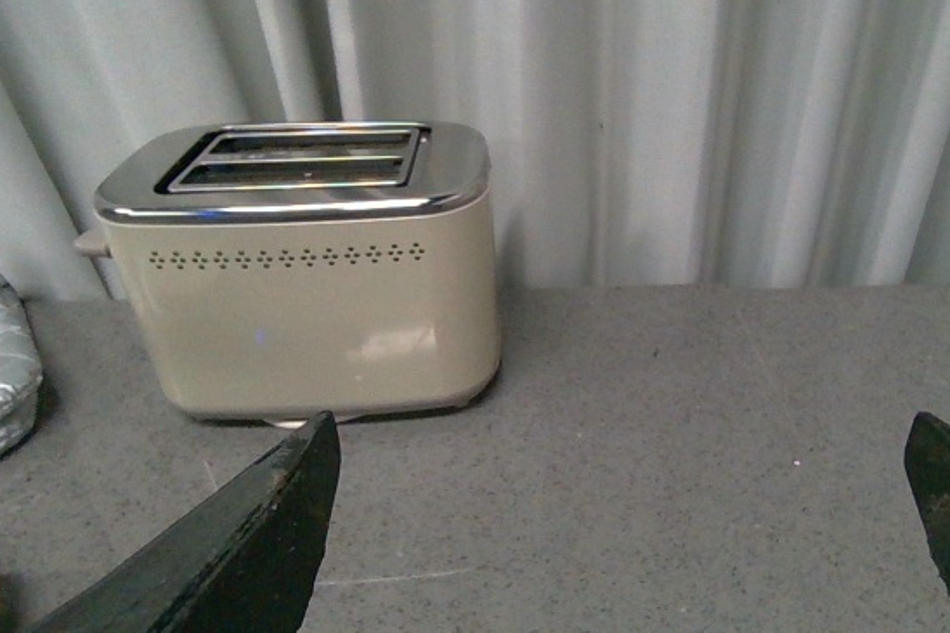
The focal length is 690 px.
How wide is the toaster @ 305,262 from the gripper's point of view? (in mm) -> 239 millimeters
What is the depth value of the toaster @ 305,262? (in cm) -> 43.2 centimeters
